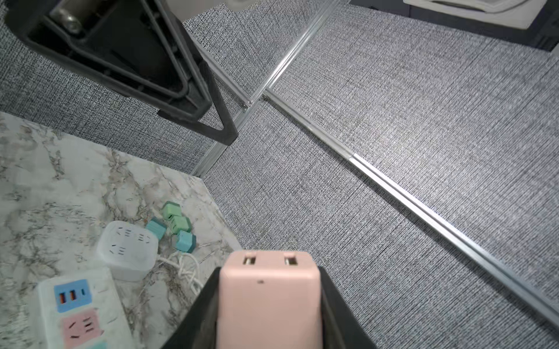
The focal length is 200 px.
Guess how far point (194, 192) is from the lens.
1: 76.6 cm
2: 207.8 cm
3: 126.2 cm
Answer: 1
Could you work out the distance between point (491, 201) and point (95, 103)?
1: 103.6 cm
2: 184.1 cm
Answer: 1
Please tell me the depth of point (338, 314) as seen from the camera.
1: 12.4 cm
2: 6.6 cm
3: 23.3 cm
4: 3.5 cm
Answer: 2
